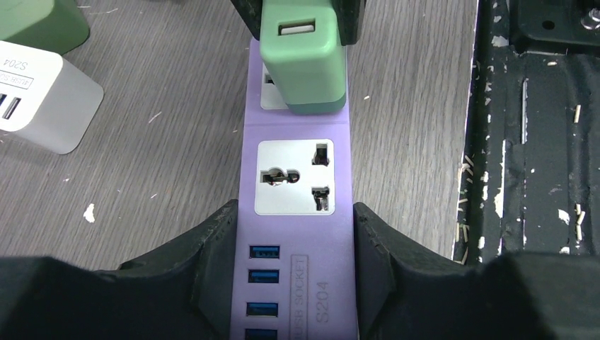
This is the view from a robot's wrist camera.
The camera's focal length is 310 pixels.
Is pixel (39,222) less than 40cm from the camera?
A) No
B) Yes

B

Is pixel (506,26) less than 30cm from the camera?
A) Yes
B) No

A

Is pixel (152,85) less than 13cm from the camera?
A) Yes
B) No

B

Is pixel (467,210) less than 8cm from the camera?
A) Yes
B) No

B

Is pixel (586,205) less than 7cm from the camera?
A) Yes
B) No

B

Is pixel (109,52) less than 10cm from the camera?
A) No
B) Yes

A

